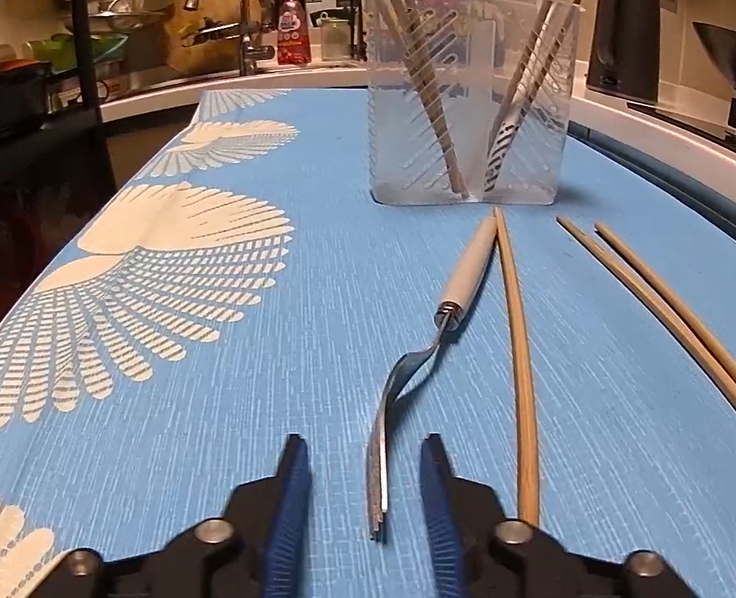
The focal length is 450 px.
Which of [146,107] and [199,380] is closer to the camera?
[199,380]

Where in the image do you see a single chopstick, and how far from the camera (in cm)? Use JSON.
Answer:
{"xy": [519, 356], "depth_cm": 16.0}

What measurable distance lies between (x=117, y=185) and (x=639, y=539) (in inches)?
41.23

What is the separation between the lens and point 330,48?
1.26 metres

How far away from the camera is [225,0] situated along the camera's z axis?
993 millimetres

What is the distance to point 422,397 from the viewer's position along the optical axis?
149mm

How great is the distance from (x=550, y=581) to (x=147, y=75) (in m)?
1.57

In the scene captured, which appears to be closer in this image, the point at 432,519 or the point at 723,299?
the point at 432,519

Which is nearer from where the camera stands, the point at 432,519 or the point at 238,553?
the point at 238,553

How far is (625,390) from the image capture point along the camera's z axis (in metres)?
0.14

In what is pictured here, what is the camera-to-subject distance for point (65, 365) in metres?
0.15

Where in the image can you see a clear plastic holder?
(468, 99)

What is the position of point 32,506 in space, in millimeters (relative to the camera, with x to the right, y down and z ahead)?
(-105, 62, 100)

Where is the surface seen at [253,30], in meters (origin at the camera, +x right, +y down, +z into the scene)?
(-0.326, -0.781, 1.105)

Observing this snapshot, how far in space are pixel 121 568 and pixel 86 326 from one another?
143 mm

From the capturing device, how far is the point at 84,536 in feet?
0.32

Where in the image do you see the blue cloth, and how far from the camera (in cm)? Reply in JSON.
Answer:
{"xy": [219, 429], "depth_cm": 13.7}

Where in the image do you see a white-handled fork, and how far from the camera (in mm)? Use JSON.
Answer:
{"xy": [417, 363], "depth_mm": 157}

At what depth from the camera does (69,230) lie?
81.3 cm

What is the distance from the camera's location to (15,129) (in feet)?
1.83

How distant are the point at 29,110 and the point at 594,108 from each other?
2.930 feet
